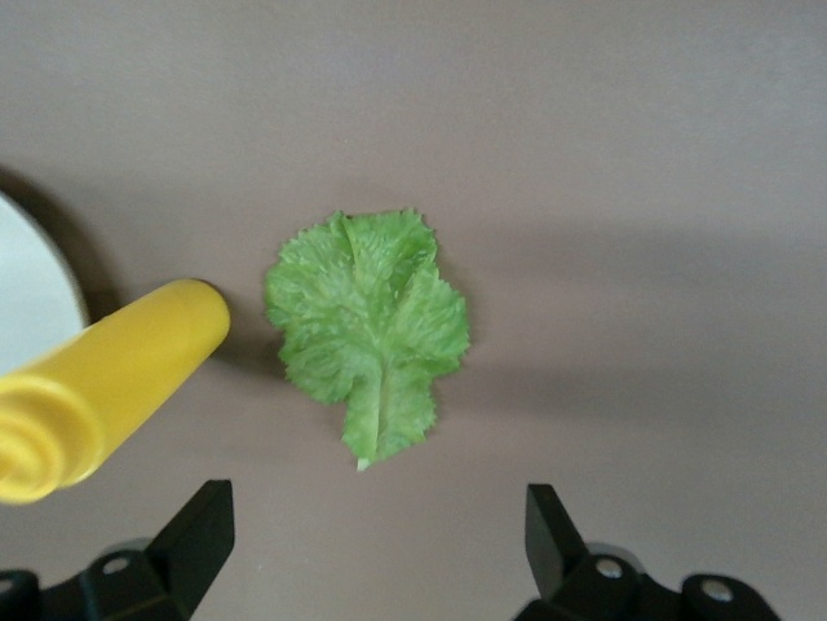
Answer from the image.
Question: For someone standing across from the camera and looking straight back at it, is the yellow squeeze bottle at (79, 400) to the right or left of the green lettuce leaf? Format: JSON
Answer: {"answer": "right"}

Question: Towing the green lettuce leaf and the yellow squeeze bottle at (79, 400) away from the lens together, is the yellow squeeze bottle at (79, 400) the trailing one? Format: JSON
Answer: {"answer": "yes"}

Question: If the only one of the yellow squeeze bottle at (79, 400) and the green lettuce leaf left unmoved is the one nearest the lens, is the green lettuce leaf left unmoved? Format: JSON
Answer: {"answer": "no"}

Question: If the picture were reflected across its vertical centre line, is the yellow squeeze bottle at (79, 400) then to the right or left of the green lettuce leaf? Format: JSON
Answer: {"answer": "right"}

